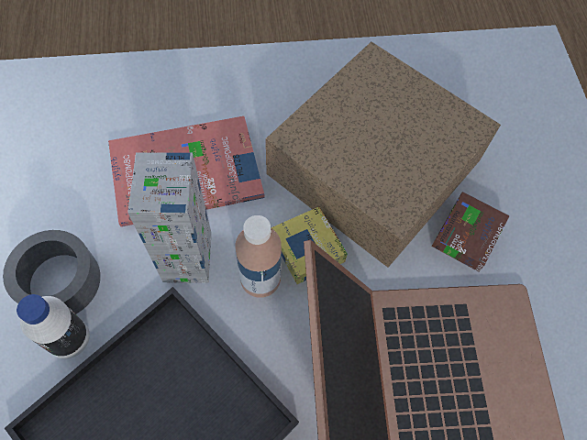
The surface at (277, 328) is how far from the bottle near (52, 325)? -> I get 26.9 cm.
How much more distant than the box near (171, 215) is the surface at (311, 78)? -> About 33.7 cm further away.
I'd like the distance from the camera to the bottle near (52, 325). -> The camera is 63.7 cm from the bottle near (52, 325).
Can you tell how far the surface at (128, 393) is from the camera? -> Approximately 69.8 cm.
